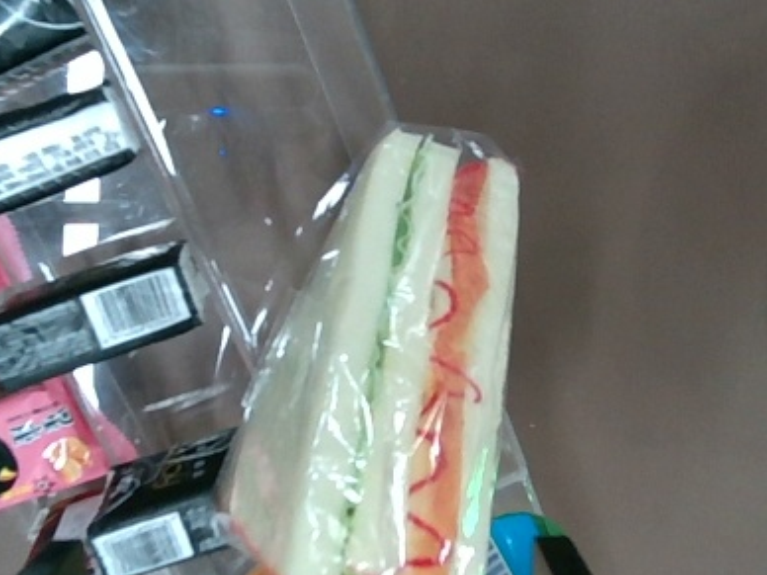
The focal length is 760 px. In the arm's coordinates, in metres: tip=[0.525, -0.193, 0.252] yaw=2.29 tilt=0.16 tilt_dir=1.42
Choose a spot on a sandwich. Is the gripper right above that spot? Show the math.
Sandwich: pixel (386, 382)
Going straight down, the gripper lands at: (314, 512)
Offset right in the picture ≈ 0.019 m
Offset up in the picture ≈ 0.019 m
Picture right, in the arm's axes = (cos(yaw), sin(yaw)) = (cos(2.29), sin(2.29)) = (-0.659, 0.752)
Picture up, in the arm's axes = (-sin(yaw), cos(yaw)) = (-0.752, -0.659)
Move = offset right * picture right + offset up * picture up = 0.019 * (-0.659, 0.752) + 0.019 * (-0.752, -0.659) = (-0.027, 0.002) m
Goal = tip + move = (0.525, -0.193) + (-0.027, 0.002) = (0.498, -0.191) m
Distance to move = sqrt((-0.027)^2 + 0.002^2) = 0.027 m
Lined up (within 0.02 m)? 0.027 >= 0.02, so no
